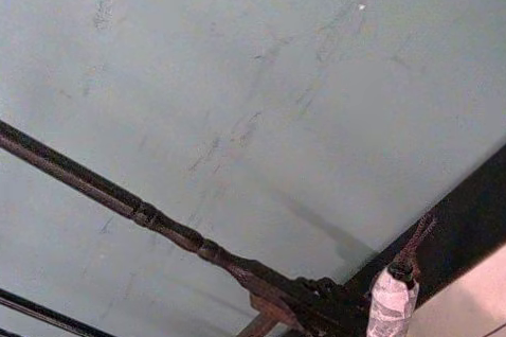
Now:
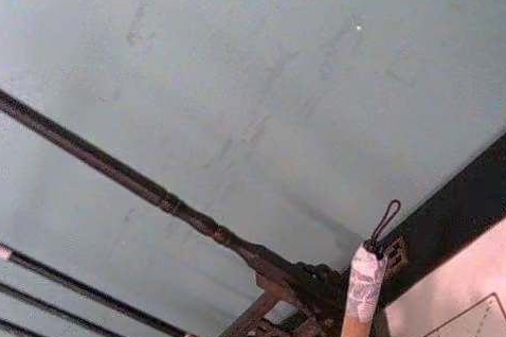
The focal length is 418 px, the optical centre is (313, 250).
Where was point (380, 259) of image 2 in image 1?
[411, 288]
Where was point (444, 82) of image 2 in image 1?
[458, 68]
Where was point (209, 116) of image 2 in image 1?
[192, 112]
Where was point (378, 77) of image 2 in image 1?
[384, 64]
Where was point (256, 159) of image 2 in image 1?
[247, 160]
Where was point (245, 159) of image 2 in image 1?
[234, 160]
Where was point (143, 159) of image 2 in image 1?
[119, 163]
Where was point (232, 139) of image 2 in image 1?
[219, 138]
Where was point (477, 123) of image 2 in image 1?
[495, 115]
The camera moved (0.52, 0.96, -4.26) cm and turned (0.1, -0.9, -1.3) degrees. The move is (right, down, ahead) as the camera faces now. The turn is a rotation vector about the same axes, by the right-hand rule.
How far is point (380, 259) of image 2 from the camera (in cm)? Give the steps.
In image 1: (411, 288)
Lens distortion: small
Corrected for the turn = (411, 288) rotated by (-0.1, 0.9, 1.3) degrees = (417, 291)
Parallax in x = 417 − 380 = 37 px
Pixels from centre = 417 − 313 = 104 px
Depth = (focal length × move right − pixels from centre × move ahead) / parallax = (418 × 0.52 − 104 × (-4.26)) / 37 = (217.36 − (-443.04)) / 37 = 660.4 / 37 = 17.8 cm
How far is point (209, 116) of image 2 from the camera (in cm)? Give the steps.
In image 1: (192, 112)
Lens distortion: small
Corrected for the turn = (192, 112) rotated by (-0.1, 0.9, 1.3) degrees = (202, 111)
Parallax in x = 202 − 209 = -7 px, too small to triangulate
Depth by eye ≈ 36.1 cm
